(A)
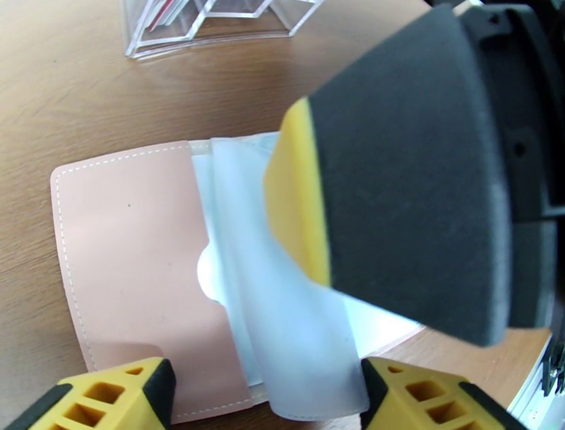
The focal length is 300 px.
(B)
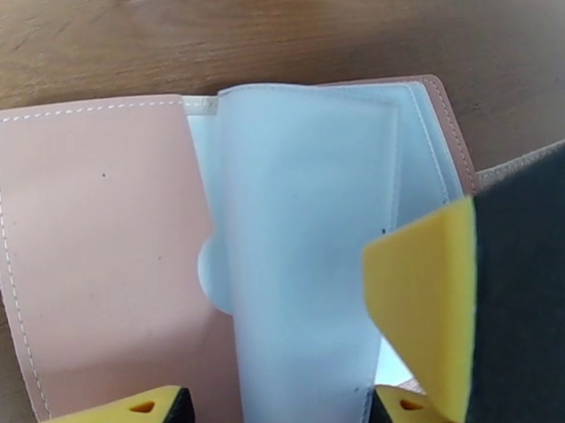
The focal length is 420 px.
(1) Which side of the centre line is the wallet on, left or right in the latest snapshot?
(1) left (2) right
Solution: 1
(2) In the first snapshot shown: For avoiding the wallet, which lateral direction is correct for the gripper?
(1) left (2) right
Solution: 2
